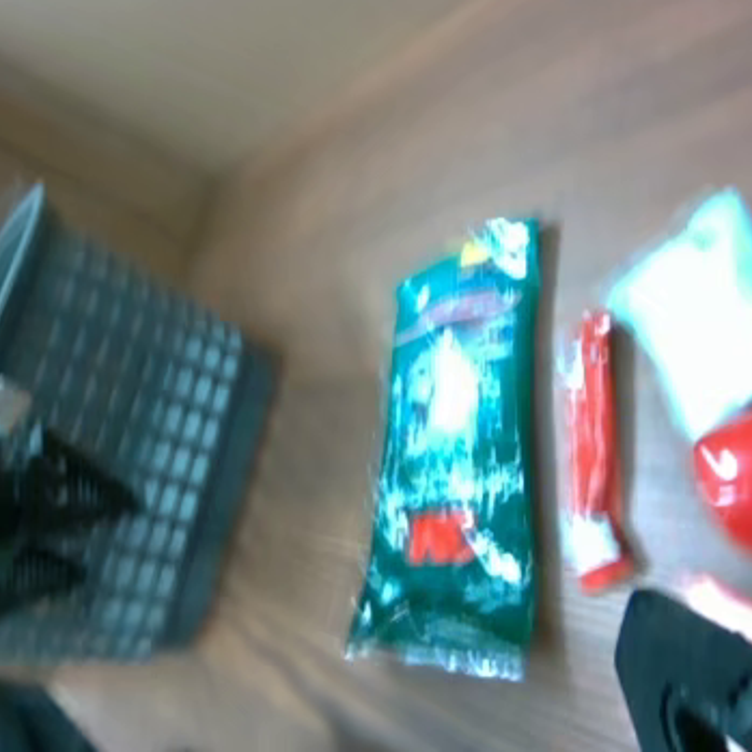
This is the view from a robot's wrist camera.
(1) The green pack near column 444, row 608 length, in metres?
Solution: Around 0.299 metres long.
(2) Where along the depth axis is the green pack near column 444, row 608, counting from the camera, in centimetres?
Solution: I'd estimate 41.9 centimetres.
